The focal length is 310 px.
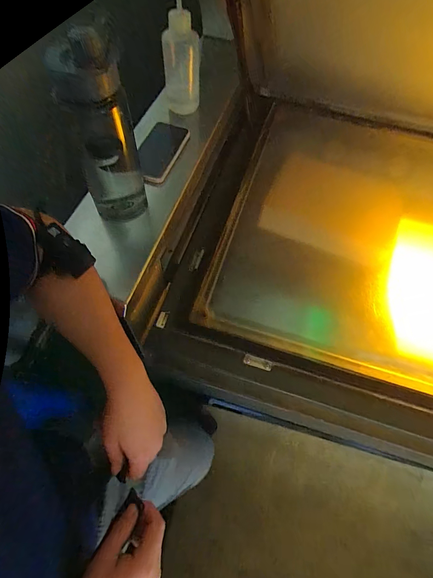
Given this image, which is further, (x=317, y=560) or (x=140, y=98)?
(x=317, y=560)

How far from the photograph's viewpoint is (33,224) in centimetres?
35.3

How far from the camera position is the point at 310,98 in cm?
77.7

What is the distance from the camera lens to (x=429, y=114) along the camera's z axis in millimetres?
805

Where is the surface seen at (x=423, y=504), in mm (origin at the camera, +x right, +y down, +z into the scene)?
(714, 745, 1063)

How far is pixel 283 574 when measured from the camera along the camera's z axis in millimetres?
994

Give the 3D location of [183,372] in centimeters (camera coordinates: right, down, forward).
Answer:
(-6.6, 16.7, 61.3)

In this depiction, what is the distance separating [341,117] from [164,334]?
0.773 meters

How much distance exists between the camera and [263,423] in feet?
3.907

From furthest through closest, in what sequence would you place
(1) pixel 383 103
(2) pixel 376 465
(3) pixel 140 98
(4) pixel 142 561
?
(2) pixel 376 465
(1) pixel 383 103
(3) pixel 140 98
(4) pixel 142 561

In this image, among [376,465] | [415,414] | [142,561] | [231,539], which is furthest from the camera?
[376,465]

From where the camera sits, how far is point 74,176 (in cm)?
47.0

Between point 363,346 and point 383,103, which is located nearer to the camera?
point 363,346

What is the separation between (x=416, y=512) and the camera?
41.64 inches

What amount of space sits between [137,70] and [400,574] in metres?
1.601

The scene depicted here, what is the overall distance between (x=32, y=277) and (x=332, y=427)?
118.5 centimetres

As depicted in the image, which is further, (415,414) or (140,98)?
(140,98)

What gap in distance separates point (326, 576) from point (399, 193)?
1.306 m

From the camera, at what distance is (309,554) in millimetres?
1020

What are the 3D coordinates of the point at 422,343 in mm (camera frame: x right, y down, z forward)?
(680, 180, 1015)

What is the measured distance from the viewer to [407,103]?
77.6 cm

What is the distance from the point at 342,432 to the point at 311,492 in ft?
0.797

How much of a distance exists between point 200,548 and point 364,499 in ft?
1.941
